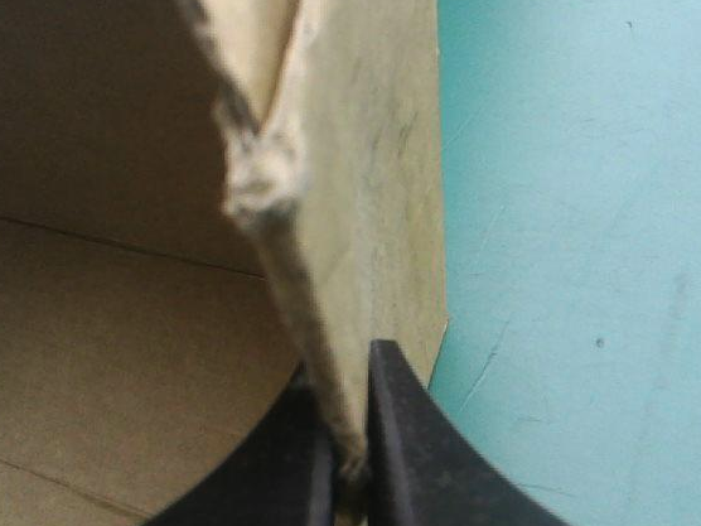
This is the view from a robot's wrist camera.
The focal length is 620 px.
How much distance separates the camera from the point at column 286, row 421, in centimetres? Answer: Around 8.9 centimetres
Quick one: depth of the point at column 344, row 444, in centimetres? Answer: Around 9.2 centimetres
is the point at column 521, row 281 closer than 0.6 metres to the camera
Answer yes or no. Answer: Yes
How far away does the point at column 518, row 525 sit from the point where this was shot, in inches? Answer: Around 2.6 inches
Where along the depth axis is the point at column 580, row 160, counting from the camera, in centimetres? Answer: Around 26.4 centimetres
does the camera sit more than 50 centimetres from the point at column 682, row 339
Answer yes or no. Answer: No
